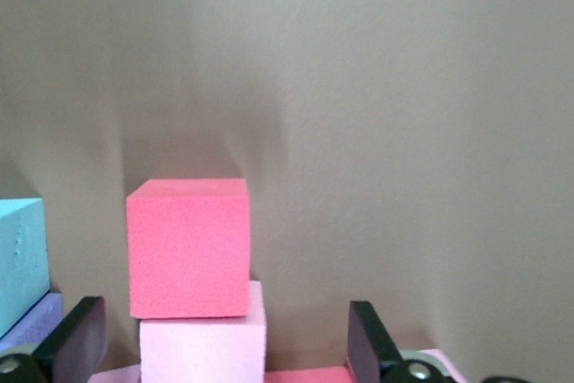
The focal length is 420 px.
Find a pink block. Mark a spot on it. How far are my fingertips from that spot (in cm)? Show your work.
Where the fingertips would meet: at (228, 321), depth ≈ 16.4 cm
Pink block: at (202, 364), depth ≈ 19.3 cm
Forward = object depth − fingertip depth = 19.3 − 16.4 = 2.9 cm
Right of the fingertips ≈ -1.4 cm
Down from the fingertips ≈ 3.1 cm
Straight-line distance = √(forward² + right² + down²) = √(2.9² + (-1.4)² + 3.1²) = 4.5 cm
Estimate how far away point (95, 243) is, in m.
0.253
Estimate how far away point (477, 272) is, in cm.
26.7
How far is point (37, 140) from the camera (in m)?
0.244
